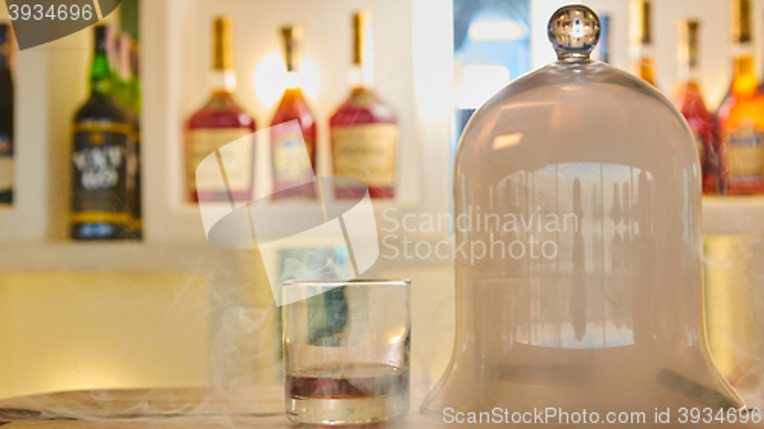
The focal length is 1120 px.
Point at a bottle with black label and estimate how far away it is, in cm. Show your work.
Location: (100, 158)
Opposite edges: (100, 238), (101, 26)
Size in pixels = √((101 − 100)² + (238 − 26)²) = 212 px
Real size ≈ 26.5 cm
Depth = focal length × real size ÷ size in pixels = 1120 × 26.5 ÷ 212 = 140.0 cm
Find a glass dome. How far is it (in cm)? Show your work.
Location: (578, 245)
Opposite edges: (572, 6), (581, 409)
Size in pixels = √((581 − 572)² + (409 − 6)²) = 403 px
Real size ≈ 30.4 cm
Depth = focal length × real size ÷ size in pixels = 1120 × 30.4 ÷ 403 = 84.5 cm
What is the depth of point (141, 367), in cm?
99.2
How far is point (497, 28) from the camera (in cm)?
99.0
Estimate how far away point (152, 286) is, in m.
0.98
